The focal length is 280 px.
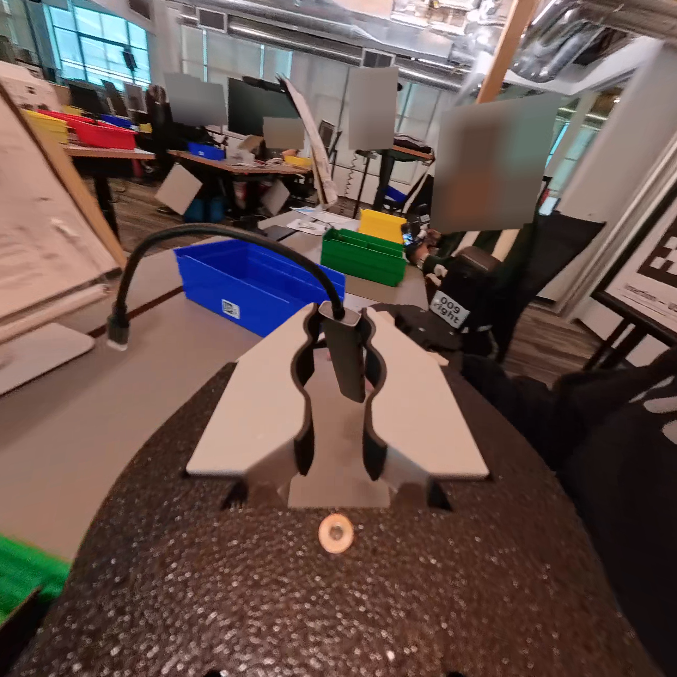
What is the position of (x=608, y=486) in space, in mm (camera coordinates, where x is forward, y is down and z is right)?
(295, 153, 281)

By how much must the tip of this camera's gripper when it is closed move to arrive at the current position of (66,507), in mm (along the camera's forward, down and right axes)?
(110, 171, -251)

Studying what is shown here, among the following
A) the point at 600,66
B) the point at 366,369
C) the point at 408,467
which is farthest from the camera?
the point at 600,66

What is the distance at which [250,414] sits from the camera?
0.077 m

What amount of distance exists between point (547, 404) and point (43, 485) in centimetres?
58.5

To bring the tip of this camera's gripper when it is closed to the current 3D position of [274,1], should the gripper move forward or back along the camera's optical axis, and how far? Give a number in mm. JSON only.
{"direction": "forward", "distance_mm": 4397}

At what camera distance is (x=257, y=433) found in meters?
0.072

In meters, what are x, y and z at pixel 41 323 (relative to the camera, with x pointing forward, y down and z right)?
(0.319, -0.017, -0.334)

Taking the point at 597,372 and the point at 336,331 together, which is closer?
the point at 336,331

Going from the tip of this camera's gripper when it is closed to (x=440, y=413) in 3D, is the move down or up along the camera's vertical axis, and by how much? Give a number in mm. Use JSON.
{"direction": "down", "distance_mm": 35}

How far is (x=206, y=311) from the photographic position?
0.581 m

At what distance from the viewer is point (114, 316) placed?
7.33 inches

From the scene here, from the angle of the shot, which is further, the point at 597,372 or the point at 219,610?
the point at 597,372

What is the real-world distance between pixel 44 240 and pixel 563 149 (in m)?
5.635

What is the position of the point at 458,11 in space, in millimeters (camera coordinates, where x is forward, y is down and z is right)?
(3857, -4437, 1630)

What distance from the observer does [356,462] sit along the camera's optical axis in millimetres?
367

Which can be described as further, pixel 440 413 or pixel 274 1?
pixel 274 1

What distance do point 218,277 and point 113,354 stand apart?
20.3 cm

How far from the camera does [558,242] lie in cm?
113.8

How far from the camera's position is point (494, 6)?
124.91 inches

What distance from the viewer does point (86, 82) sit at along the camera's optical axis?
4459 mm

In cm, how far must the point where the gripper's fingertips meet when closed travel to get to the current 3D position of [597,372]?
46.1

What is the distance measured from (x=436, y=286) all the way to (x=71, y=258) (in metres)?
1.226

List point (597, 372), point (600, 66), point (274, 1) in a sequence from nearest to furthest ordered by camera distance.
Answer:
1. point (597, 372)
2. point (600, 66)
3. point (274, 1)

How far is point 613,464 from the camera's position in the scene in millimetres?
303

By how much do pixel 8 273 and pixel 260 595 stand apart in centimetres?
44.0

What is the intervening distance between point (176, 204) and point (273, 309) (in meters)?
3.418
